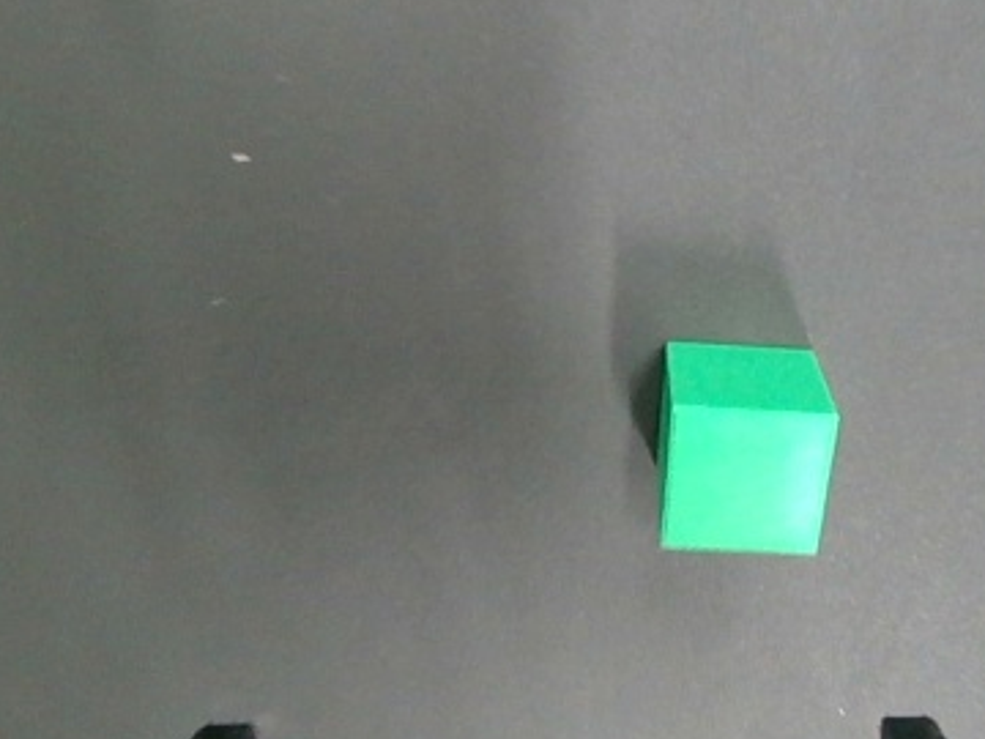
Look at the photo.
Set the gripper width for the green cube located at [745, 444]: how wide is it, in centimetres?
3.7 cm wide.
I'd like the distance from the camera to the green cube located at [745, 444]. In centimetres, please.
About 21.9 cm from the camera.
